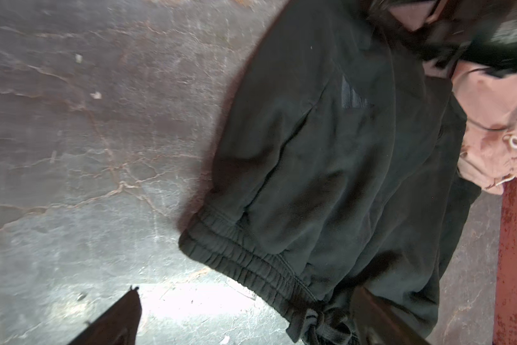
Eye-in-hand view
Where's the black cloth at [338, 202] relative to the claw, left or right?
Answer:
right
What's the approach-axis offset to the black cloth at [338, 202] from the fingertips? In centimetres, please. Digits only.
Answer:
15.9
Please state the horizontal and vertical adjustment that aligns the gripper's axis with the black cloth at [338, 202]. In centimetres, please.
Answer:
11.5 right and 5.5 down
